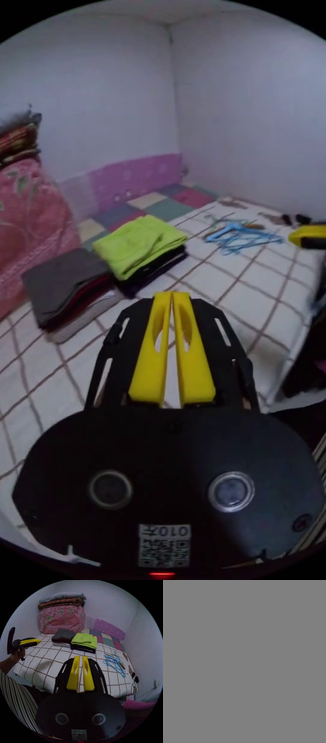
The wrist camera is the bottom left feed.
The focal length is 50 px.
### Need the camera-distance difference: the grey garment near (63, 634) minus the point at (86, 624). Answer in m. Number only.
-0.438

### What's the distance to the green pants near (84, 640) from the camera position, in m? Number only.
0.478

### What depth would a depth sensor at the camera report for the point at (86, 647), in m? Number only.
0.511

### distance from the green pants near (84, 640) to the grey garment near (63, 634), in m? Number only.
0.252

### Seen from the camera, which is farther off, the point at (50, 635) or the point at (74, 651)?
point at (50, 635)

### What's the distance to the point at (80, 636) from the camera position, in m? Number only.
0.510

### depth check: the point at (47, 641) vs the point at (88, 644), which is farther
point at (47, 641)

